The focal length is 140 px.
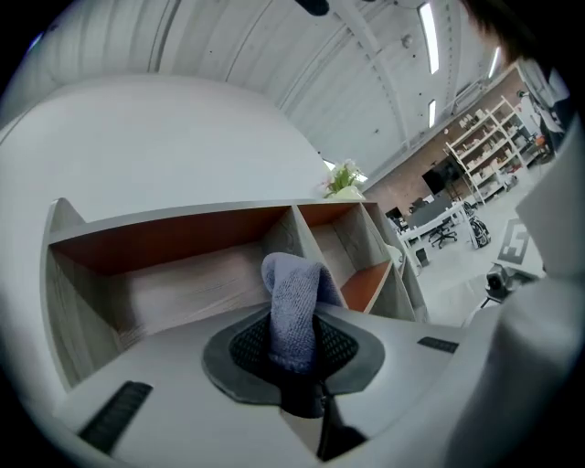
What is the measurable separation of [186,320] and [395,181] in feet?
17.571

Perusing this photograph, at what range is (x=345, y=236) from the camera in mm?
471

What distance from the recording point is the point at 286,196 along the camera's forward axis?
429mm

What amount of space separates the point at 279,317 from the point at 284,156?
0.624m

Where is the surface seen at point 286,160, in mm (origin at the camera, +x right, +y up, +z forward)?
(-13, 321, 552)

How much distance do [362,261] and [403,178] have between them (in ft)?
16.052

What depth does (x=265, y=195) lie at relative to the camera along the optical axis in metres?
0.380

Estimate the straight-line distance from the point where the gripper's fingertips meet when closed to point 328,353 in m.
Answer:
0.049

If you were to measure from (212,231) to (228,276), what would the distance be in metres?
0.105

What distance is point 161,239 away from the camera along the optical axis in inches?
4.75

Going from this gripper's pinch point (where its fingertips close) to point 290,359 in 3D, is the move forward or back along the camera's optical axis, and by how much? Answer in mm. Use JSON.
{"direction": "back", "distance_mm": 38}

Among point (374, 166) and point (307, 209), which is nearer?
point (307, 209)

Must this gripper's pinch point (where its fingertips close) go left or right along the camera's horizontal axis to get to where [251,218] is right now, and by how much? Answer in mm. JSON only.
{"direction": "left", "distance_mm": 61}

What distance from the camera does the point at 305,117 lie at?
163.7 cm

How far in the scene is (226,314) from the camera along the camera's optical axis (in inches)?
3.10

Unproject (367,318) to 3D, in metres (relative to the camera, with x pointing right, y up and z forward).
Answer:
(0.045, -0.049, 0.066)

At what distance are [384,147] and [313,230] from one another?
14.202 feet

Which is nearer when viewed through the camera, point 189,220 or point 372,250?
point 189,220

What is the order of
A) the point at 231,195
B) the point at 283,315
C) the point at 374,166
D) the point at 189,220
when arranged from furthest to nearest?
1. the point at 374,166
2. the point at 231,195
3. the point at 189,220
4. the point at 283,315

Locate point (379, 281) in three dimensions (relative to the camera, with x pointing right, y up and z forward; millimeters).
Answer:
(204, -107, 270)

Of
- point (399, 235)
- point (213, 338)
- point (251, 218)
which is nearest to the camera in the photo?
point (213, 338)

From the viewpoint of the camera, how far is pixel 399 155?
331.3 cm

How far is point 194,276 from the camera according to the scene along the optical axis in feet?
0.653

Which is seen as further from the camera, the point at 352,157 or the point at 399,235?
the point at 352,157

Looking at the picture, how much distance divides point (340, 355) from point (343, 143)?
3293mm

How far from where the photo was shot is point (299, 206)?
0.728 ft

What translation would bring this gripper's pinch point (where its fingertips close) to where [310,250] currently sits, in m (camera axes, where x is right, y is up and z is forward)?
(0.022, 0.029, 0.089)
